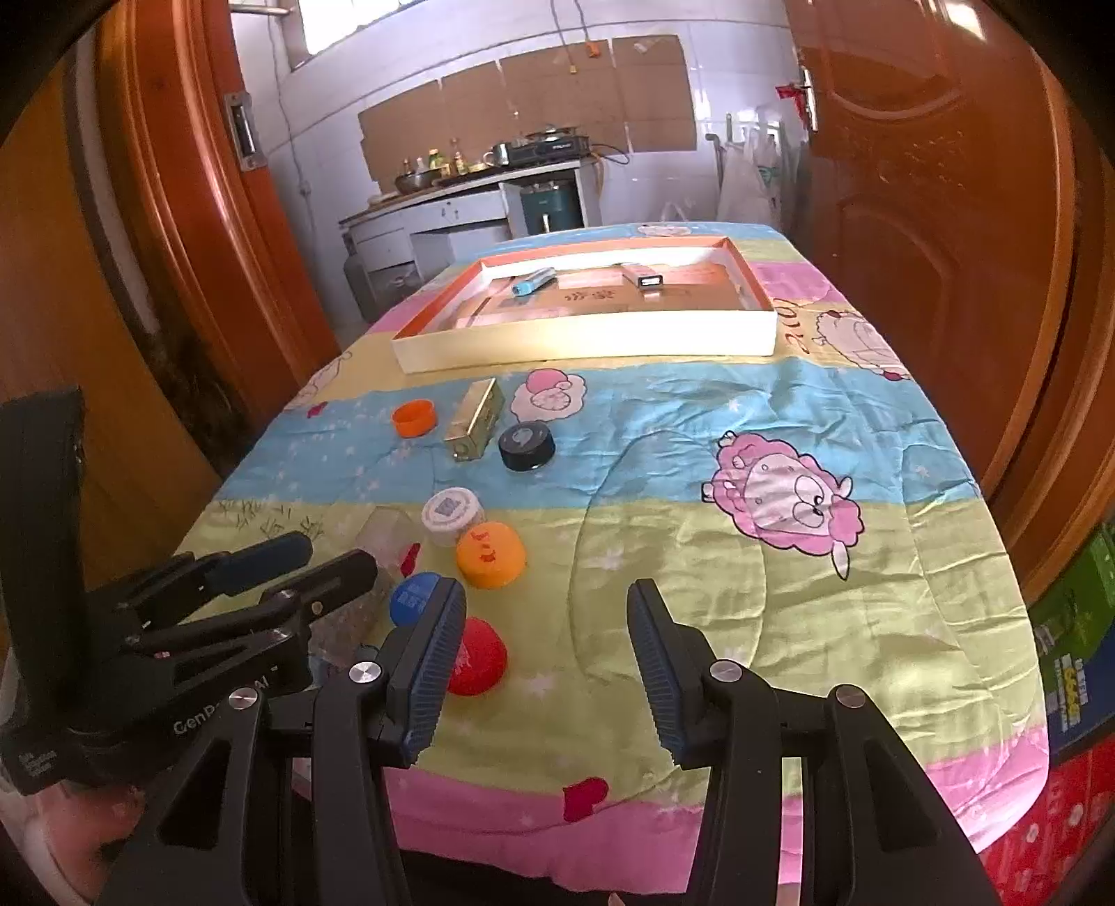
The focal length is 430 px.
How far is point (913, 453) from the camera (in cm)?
17.9
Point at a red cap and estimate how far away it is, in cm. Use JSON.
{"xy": [481, 656], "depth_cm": 14.4}
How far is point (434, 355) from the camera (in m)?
0.330
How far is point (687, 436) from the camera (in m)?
0.224
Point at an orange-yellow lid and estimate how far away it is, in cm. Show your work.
Position in the image: (489, 552)
Edges: (460, 570), (521, 540)
Span in the image = √((521 − 460)² + (570 − 540)²) = 68 px
Physical span ≈ 2.9 cm
Depth = focal length × physical span ÷ span in the image = 430 × 2.9 ÷ 68 = 18.3 cm
